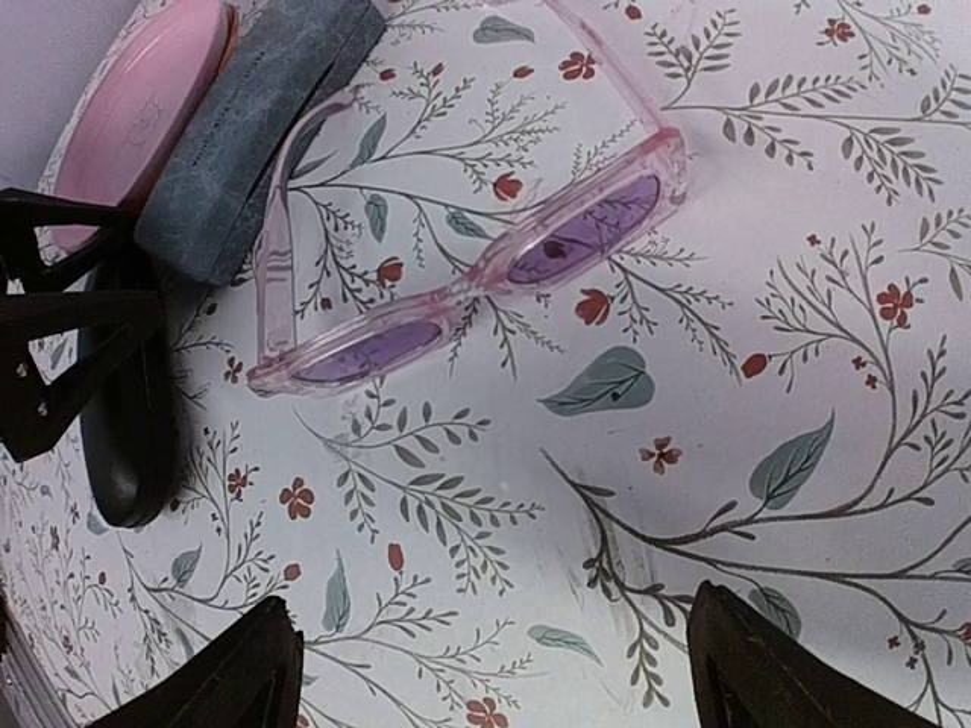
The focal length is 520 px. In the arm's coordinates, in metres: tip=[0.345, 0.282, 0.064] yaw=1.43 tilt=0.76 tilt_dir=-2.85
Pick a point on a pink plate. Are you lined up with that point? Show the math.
Pink plate: at (140, 109)
Going straight down, the gripper lands at: (564, 577)
Offset right in the picture: about -0.280 m
Offset up in the picture: about 0.277 m
Picture right, in the arm's axes = (cos(yaw), sin(yaw)) = (cos(1.43), sin(1.43)) = (0.140, 0.990)
Picture up, in the arm's axes = (-sin(yaw), cos(yaw)) = (-0.990, 0.140)
Move = offset right * picture right + offset up * picture up = -0.280 * (0.140, 0.990) + 0.277 * (-0.990, 0.140) = (-0.313, -0.238) m
New position = tip + move = (0.345, 0.282) + (-0.313, -0.238) = (0.032, 0.044) m
Length of the move = sqrt((-0.313)^2 + (-0.238)^2) = 0.393 m
Lined up (within 0.02 m)? 0.393 >= 0.02, so no
